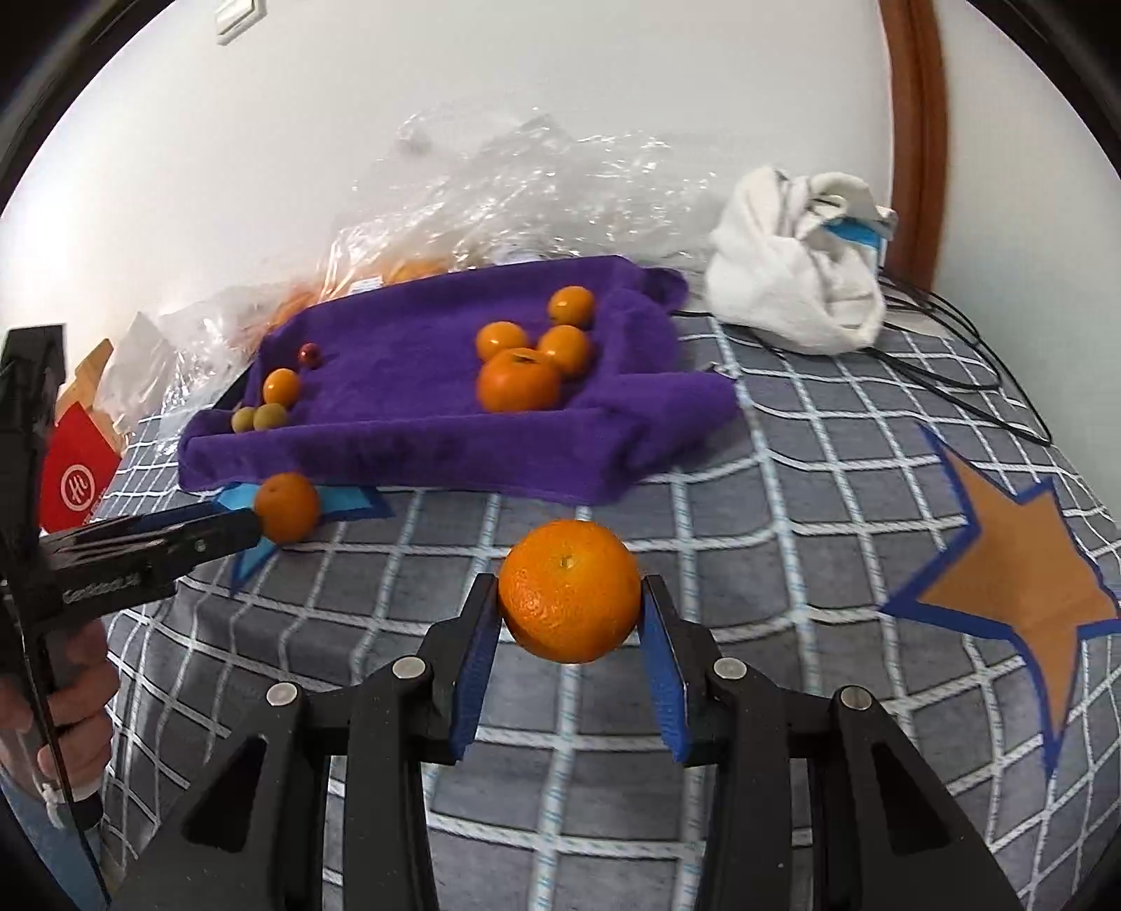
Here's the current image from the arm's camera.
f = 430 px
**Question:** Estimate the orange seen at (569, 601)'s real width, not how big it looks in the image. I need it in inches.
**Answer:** Maybe 1.4 in.

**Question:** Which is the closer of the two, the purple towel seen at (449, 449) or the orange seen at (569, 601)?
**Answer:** The orange is in front.

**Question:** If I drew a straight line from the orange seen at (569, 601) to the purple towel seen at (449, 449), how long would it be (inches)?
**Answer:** Around 4.7 in.

